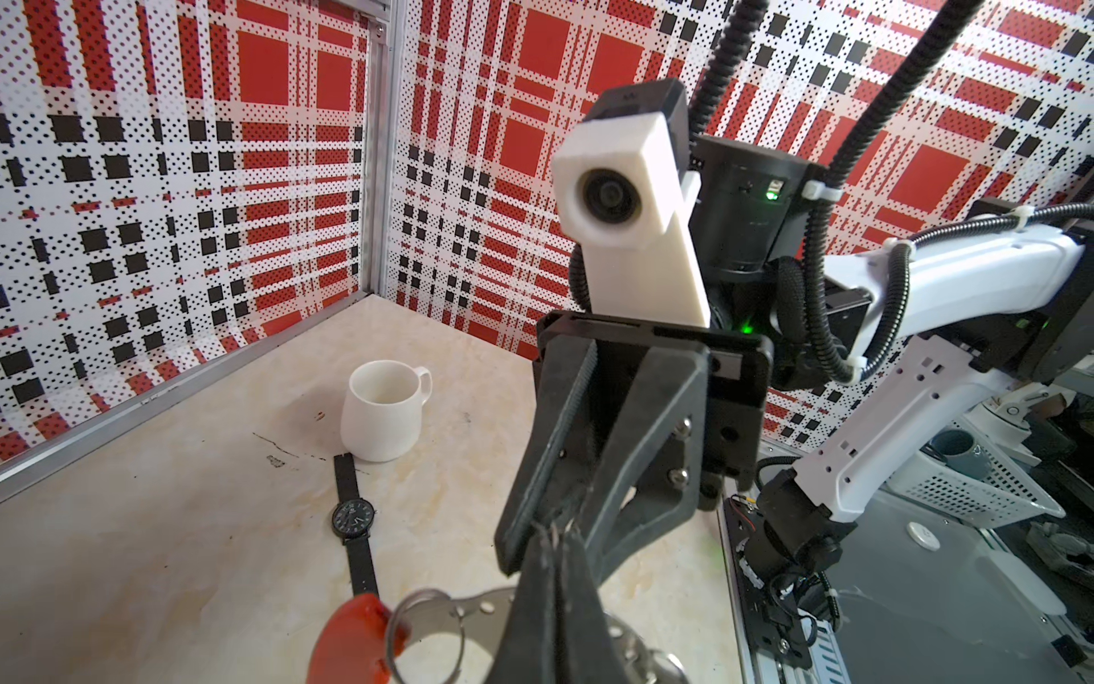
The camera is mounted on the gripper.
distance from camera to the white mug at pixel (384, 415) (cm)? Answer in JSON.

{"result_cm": 43.9}

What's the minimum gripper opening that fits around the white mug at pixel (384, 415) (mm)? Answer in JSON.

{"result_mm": 90}

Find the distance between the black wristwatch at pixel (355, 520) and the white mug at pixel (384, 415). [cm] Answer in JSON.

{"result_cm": 10.5}

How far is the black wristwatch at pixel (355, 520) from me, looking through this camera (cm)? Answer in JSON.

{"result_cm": 40.4}

